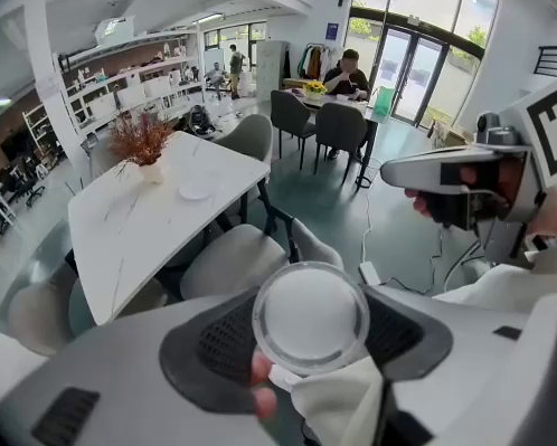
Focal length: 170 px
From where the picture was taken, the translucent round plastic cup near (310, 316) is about 0.093 m away.
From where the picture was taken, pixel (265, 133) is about 0.879 m away.
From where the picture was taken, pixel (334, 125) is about 1.178 m away.
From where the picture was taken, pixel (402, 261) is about 1.175 m away.
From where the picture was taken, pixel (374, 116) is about 1.166 m away.
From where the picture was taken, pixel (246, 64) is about 3.705 m away.
